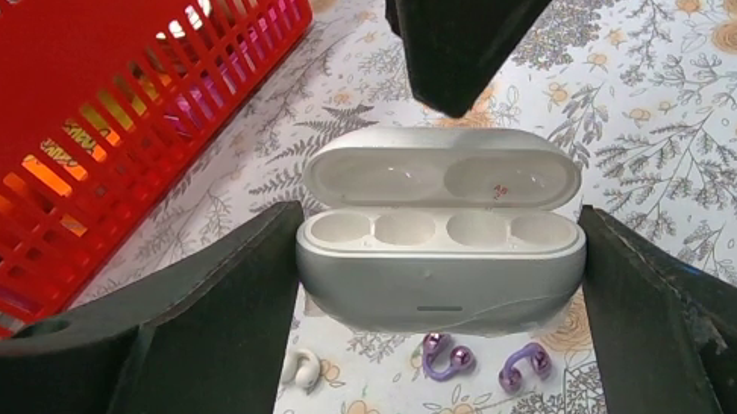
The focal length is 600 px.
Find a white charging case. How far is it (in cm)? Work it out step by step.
Position in the image: (440, 237)
Edges: (301, 227), (583, 233)
Apparent size = √((583 - 301)² + (233 - 227)²) = 282 px
Physical size ≈ 6.3 cm
Depth = focal length × physical size / apparent size = 600 × 6.3 / 282 = 13.4 cm
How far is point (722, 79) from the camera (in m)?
0.422
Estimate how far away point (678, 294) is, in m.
0.091
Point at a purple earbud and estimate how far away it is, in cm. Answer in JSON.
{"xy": [511, 378], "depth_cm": 31.1}
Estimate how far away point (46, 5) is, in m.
0.360
